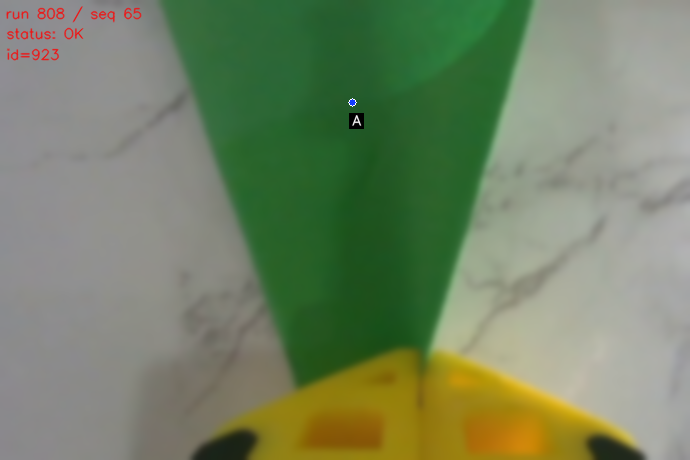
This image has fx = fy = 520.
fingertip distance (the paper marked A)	5.4 centimetres.
